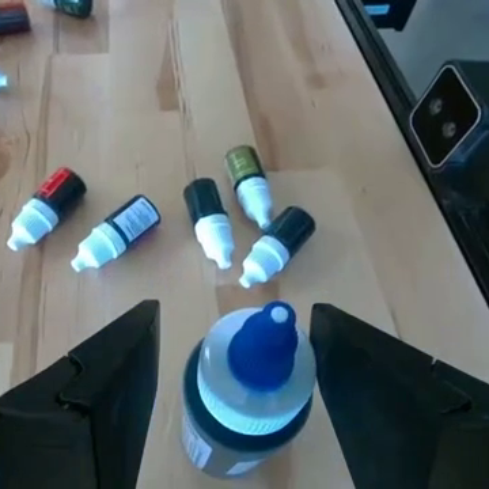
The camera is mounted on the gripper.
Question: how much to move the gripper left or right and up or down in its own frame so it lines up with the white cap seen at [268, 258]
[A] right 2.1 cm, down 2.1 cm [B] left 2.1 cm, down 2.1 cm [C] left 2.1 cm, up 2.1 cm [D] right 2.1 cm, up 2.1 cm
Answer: [A]

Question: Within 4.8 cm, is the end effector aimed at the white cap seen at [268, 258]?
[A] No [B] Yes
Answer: [B]

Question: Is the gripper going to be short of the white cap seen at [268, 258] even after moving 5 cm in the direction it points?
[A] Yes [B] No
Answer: [A]

